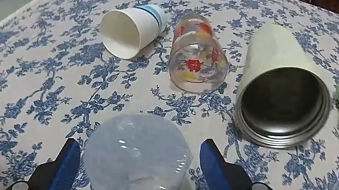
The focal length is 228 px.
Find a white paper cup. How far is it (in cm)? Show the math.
Pixel: (130, 32)
Endpoints: (131, 8), (138, 54)
Apparent span = √((138 - 131)² + (54 - 8)²) = 47 px
Real span ≈ 6.3 cm
Distance = focal length × real span / apparent span = 228 × 6.3 / 47 = 30.6 cm
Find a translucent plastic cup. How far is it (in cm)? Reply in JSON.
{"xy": [137, 166], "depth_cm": 10.8}
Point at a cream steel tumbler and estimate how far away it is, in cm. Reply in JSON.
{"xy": [282, 89], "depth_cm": 19.6}
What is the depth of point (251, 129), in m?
0.198
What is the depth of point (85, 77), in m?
0.288
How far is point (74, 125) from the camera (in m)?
0.228
